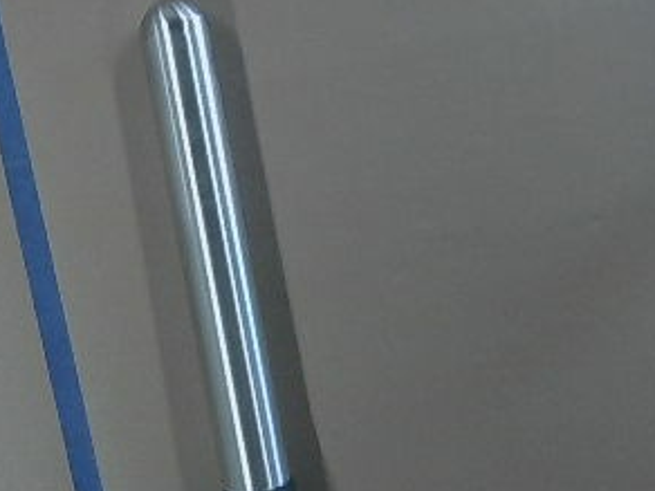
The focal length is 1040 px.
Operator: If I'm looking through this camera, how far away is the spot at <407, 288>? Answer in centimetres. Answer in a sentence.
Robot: The z-distance from the camera to the spot at <407, 288> is 39.4 centimetres.
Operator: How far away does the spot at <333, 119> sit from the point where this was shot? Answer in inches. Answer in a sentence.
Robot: From where the picture was taken, the spot at <333, 119> is about 15.0 inches away.
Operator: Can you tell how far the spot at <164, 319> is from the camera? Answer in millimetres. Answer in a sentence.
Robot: The range from the camera to the spot at <164, 319> is 377 millimetres.
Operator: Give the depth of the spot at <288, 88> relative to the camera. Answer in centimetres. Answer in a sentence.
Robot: Along the camera's viewing axis, the spot at <288, 88> is 37.5 centimetres out.
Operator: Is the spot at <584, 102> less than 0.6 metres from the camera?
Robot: Yes
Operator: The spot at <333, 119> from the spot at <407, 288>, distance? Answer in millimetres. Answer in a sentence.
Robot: The direct distance between the spot at <333, 119> and the spot at <407, 288> works out to 68 millimetres.
